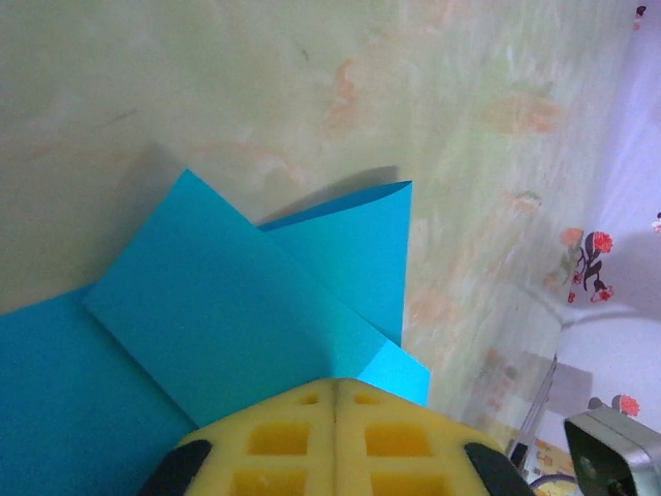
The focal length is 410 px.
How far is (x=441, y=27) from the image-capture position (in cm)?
10.8

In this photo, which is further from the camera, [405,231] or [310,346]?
[405,231]

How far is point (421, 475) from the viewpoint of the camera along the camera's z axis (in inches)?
2.30

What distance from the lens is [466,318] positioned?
0.608 ft

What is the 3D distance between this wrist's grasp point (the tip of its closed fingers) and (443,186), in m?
0.071

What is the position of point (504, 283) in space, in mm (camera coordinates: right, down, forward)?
(99, 21, 231)

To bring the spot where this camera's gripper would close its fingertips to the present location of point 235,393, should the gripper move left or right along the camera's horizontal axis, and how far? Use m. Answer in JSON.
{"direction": "left", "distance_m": 0.017}

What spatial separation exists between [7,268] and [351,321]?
0.061 metres

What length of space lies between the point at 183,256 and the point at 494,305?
0.201 meters

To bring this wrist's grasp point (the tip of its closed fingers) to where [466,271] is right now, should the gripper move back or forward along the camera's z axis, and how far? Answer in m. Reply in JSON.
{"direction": "forward", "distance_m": 0.075}

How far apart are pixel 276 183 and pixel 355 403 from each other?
44mm

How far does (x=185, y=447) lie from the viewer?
62 millimetres

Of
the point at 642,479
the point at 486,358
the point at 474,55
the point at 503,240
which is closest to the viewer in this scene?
the point at 474,55

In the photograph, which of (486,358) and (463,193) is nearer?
(463,193)

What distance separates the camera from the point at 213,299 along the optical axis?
62mm

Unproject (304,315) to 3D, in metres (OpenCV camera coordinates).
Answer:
(-0.005, 0.013, 0.077)

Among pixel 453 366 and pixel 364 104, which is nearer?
pixel 364 104

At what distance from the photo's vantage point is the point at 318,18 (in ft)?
0.235

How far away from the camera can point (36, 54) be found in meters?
0.041

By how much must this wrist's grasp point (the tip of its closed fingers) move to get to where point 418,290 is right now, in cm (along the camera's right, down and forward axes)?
(2.8, -1.5, 3.9)

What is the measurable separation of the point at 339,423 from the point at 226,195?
0.043 metres

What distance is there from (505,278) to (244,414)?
0.195 metres

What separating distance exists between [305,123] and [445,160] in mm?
68

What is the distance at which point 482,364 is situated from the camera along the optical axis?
0.232 meters

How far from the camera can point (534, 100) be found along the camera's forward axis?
0.198 meters

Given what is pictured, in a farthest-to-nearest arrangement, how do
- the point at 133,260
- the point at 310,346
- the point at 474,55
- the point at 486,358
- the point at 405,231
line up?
the point at 486,358
the point at 474,55
the point at 405,231
the point at 310,346
the point at 133,260

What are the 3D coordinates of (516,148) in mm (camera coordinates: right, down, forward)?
(88, -47, 191)
